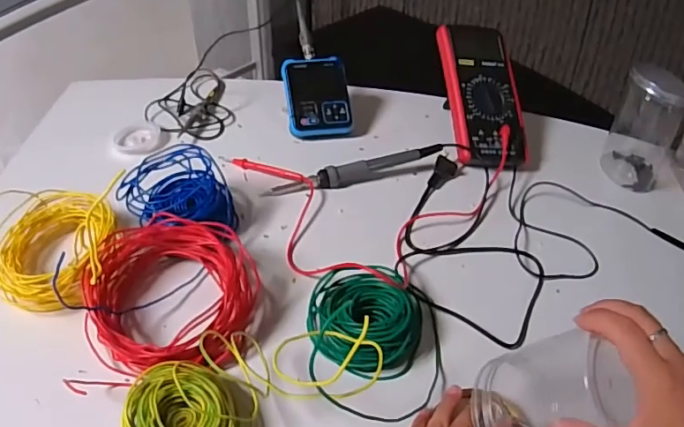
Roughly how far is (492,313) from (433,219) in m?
0.126

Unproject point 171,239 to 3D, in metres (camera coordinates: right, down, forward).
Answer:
(-0.153, 0.022, 0.470)

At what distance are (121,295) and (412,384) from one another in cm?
26.6

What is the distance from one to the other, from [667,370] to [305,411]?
0.867ft

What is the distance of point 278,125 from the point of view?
0.662 meters

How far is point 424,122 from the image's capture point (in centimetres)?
68.7

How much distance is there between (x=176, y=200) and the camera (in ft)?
1.642

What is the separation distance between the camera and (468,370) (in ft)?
1.394

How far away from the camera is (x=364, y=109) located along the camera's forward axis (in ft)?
2.266

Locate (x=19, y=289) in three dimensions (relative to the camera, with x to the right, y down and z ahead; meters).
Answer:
(-0.296, 0.062, 0.433)

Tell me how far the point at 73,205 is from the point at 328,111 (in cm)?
30.6

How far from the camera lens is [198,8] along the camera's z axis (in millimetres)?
1931

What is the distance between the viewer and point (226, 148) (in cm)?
62.2

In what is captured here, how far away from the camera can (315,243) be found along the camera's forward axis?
1.705 feet

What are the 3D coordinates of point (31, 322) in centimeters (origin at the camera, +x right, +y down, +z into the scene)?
(-28.4, 9.3, 43.0)

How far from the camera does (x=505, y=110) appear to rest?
2.030 feet
